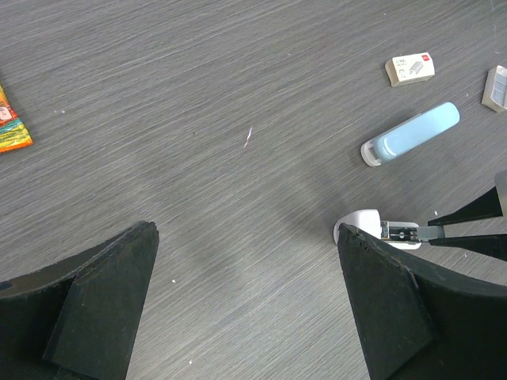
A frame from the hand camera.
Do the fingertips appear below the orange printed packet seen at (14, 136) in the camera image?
yes
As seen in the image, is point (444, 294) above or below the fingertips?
below
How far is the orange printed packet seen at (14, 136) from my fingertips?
23 cm
